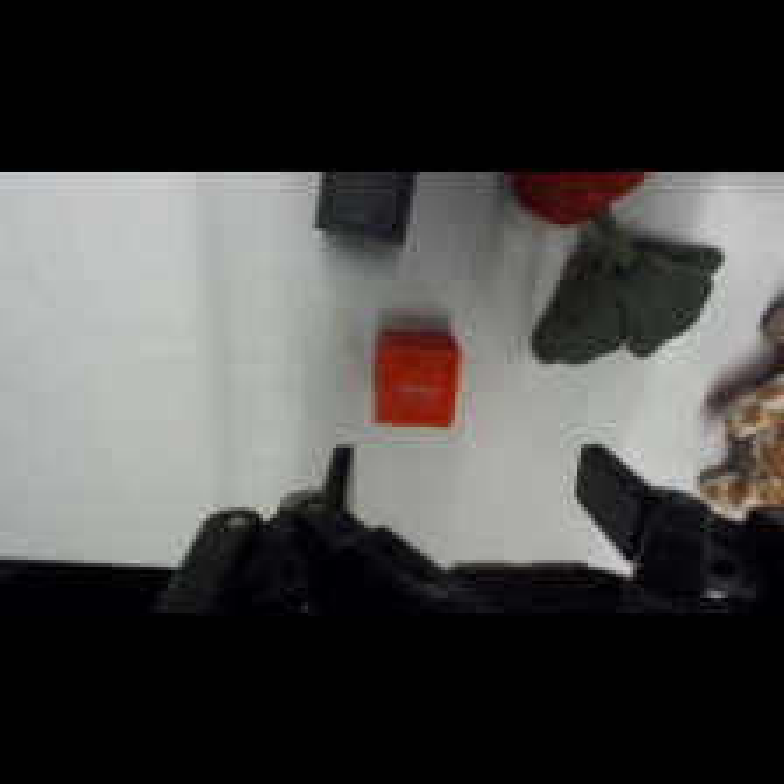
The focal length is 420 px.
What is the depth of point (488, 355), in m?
0.325
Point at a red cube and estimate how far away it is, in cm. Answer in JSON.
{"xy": [418, 376], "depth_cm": 28.1}
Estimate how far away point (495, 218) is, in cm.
29.2
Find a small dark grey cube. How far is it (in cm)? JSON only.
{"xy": [365, 204], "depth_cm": 24.9}
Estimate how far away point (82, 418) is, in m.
0.353
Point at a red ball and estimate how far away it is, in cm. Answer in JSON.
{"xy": [575, 190], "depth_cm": 23.0}
